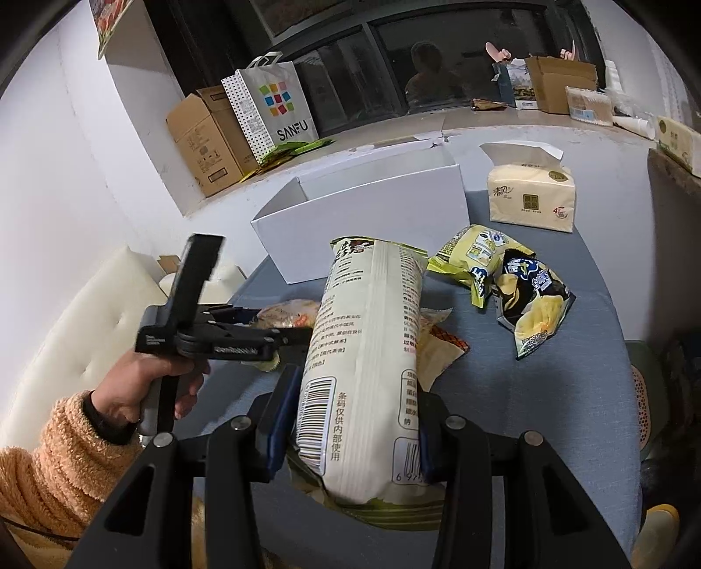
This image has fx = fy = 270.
### Given 3 in, is the tall bag seen at x=368, y=350 nearer the camera than that?
nope

### Does the photo show a white box?
yep

